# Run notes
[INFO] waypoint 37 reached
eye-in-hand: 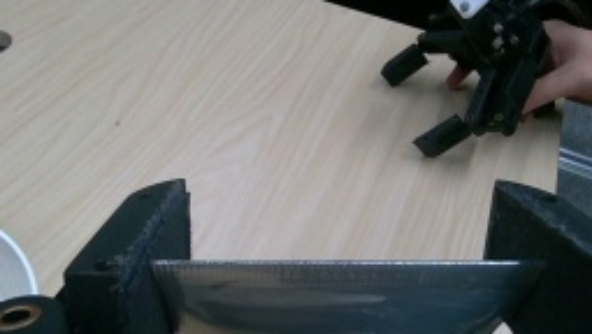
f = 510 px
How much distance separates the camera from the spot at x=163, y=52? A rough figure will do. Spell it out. Nineteen inches.
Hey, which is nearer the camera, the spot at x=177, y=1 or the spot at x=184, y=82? The spot at x=184, y=82.
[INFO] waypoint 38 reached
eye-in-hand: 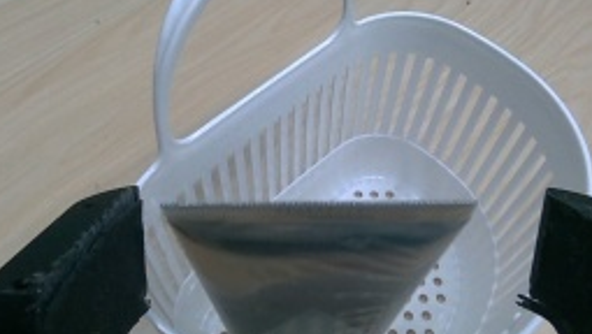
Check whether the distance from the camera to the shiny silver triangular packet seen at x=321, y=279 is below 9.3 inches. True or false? True.
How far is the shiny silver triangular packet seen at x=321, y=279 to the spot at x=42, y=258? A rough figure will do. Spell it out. Two inches.
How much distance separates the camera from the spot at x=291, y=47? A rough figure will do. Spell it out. Fourteen inches.
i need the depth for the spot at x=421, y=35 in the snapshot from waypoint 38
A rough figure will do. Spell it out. Eight inches.
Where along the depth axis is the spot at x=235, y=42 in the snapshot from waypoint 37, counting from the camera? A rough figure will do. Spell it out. Twenty inches.
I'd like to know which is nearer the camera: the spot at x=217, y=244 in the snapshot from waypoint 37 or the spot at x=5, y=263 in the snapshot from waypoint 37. The spot at x=5, y=263 in the snapshot from waypoint 37.
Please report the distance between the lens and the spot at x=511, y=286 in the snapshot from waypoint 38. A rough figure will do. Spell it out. Eight inches.
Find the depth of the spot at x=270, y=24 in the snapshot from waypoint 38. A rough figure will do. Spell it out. Fourteen inches.
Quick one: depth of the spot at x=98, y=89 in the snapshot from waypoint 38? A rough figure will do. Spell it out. Thirteen inches.
